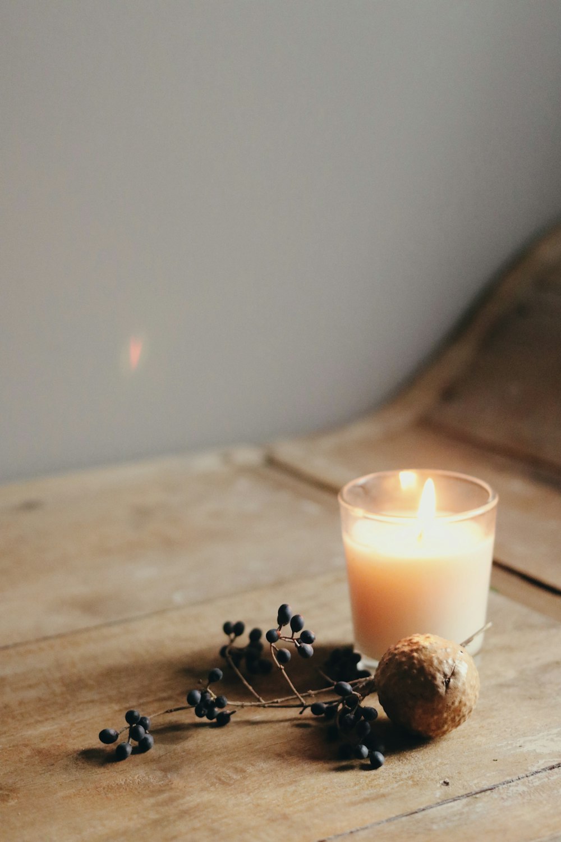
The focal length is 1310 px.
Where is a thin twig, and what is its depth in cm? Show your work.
Position in the image: (285, 673)
Edges: (271, 643), (304, 705)
Apparent size = √((304 − 271)² + (705 − 643)²) = 70 px
Actual size ≈ 2.9 cm
Depth = focal length × actual size / apparent size = 1310 × 2.9 / 70 = 54.3 cm
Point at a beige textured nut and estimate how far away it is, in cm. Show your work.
Position in the image: (427, 685)
Edges: (382, 657), (471, 710)
Apparent size = √((471 − 382)² + (710 − 657)²) = 104 px
Actual size ≈ 4.0 cm
Depth = focal length × actual size / apparent size = 1310 × 4.0 / 104 = 50.4 cm
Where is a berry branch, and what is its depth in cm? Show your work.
Position in the image: (253, 662)
Edges: (99, 735), (372, 685)
Apparent size = √((372 − 99)² + (735 − 685)²) = 278 px
Actual size ≈ 11.3 cm
Depth = focal length × actual size / apparent size = 1310 × 11.3 / 278 = 53.2 cm
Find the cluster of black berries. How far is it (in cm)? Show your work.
Position in the image: (350, 725)
Edges: (333, 688), (377, 768)
Apparent size = √((377 − 333)² + (768 − 688)²) = 91 px
Actual size ≈ 3.6 cm
Depth = focal length × actual size / apparent size = 1310 × 3.6 / 91 = 51.8 cm
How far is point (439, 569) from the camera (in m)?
0.555
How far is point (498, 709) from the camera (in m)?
0.542
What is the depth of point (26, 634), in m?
0.639
